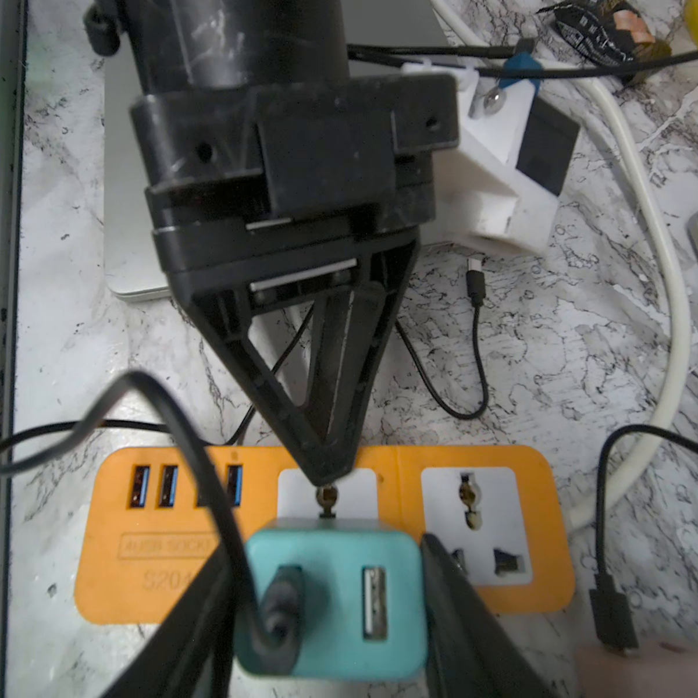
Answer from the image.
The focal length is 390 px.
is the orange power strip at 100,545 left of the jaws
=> Yep.
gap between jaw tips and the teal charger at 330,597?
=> ~1.4 cm.
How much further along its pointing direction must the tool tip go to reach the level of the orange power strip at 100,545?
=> ~2.0 cm.
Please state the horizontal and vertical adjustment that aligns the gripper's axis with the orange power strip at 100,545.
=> 7.3 cm left and 2.1 cm down.
